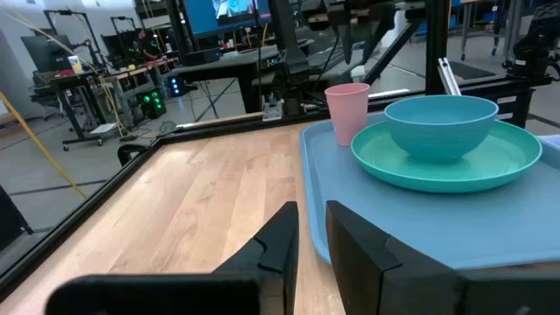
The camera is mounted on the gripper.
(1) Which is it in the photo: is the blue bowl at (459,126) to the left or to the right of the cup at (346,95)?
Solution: right
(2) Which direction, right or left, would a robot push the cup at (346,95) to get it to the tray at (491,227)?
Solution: right
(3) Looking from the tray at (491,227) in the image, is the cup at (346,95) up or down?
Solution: up
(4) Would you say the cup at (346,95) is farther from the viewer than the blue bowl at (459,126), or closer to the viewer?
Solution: farther
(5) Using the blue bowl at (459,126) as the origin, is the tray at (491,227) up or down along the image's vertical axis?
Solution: down
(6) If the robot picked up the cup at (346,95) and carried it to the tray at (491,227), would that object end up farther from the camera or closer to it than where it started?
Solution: closer
